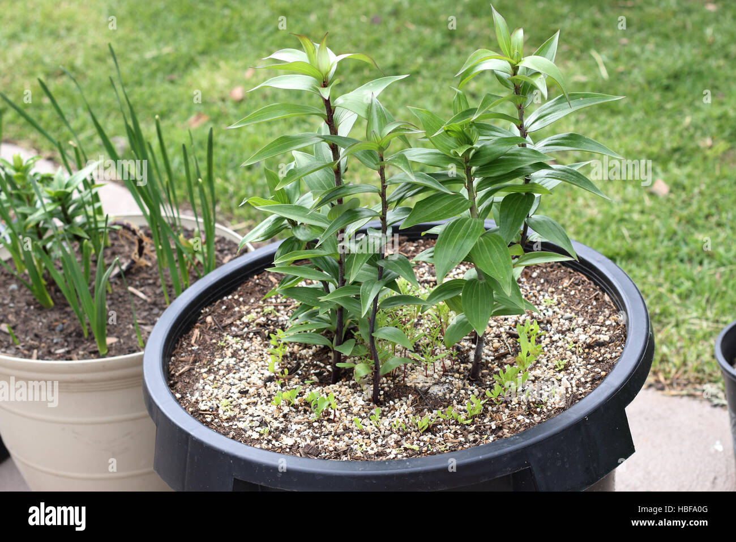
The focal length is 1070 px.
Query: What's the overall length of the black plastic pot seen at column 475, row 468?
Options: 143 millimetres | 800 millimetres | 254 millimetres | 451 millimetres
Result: 451 millimetres
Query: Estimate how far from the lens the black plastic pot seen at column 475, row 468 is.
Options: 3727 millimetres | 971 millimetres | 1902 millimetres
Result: 971 millimetres
